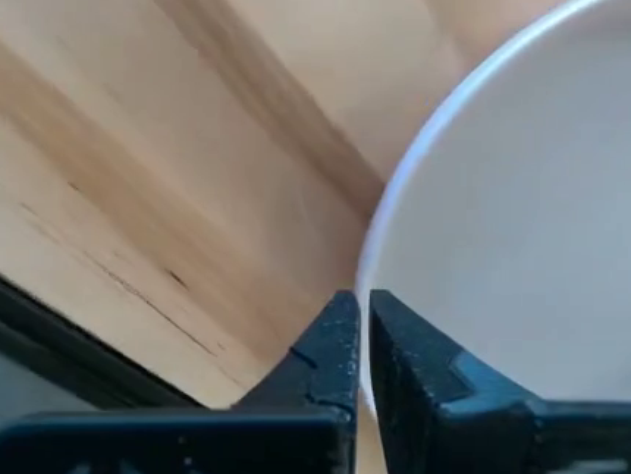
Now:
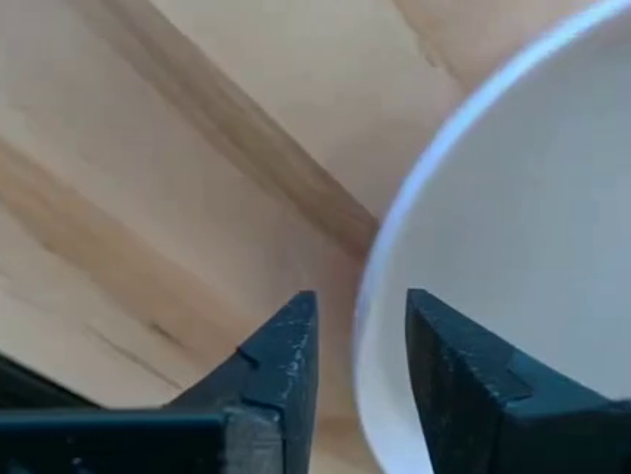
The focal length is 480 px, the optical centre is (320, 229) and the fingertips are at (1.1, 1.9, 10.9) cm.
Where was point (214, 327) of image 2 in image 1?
[223, 273]
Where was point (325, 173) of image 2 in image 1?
[336, 131]
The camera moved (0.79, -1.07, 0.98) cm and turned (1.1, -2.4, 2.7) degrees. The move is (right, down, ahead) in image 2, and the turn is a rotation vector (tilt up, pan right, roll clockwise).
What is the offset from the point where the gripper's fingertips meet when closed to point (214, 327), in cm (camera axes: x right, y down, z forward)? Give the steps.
Match in image 1: (223, 273)
Lens distortion: small
With the camera's turn undone = (223, 273) rotated by (-1.1, 2.4, -2.7) degrees = (246, 286)
Disparity in y = 286 - 327 = -41 px
Pixels from centre = 286 - 229 = 57 px
Depth = (focal length × move down - pixels from centre × move ahead) / disparity = (480 × (-1.07) - 57 × 0.98) / (-41) = (-513.6 - 55.86) / (-41) = -569.46 / (-41) = 13.9 cm
Right of the camera = (x - centre x) × depth / focal length = (214 - 320) × 13.9 / 480 = -3.1 cm
Down from the camera = (y - centre y) × depth / focal length = (327 - 229) × 13.9 / 480 = 2.8 cm
From the fingertips = (right, down, depth) - fingertips = (-3.1, 2.8, 13.9) - (1.1, 1.9, 10.9) = (-4.2, 0.9, 3.0) cm
Is that point where the fingertips would close? no
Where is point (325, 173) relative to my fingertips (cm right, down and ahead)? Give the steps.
Match in image 1: (336, 131)
Lens distortion: small
With the camera's turn undone = (336, 131) rotated by (-1.1, 2.4, -2.7) degrees = (352, 139)
Disparity in y = 139 - 173 = -34 px
Pixels from centre = 139 - 229 = -90 px
Depth = (focal length × move down - pixels from centre × move ahead) / disparity = (480 × (-1.07) - (-90) × 0.98) / (-34) = (-513.6 - (-88.2)) / (-34) = -425.4 / (-34) = 12.5 cm
Right of the camera = (x - centre x) × depth / focal length = (325 - 320) × 12.5 / 480 = 0.1 cm
Down from the camera = (y - centre y) × depth / focal length = (173 - 229) × 12.5 / 480 = -1.5 cm
From the fingertips = (right, down, depth) - fingertips = (0.1, -1.5, 12.5) - (1.1, 1.9, 10.9) = (-1.0, -3.4, 1.6) cm
Is that point where the fingertips would close? no
